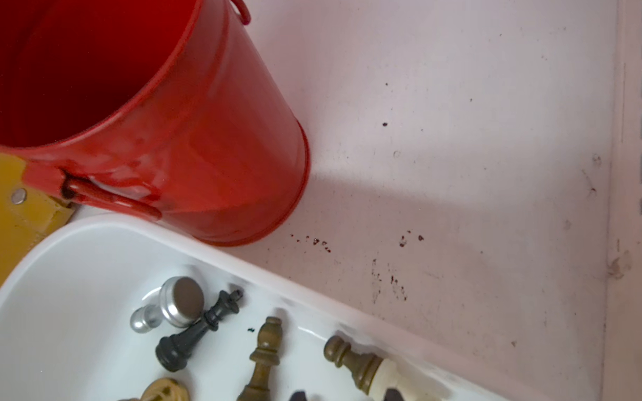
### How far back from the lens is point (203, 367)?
Around 0.193 m.

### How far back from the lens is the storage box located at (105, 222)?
Around 0.162 m.

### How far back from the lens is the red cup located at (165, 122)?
Around 0.121 m.

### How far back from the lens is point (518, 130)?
Around 0.190 m.

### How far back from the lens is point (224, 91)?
Around 0.134 m.

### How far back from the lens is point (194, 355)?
Around 0.197 m.

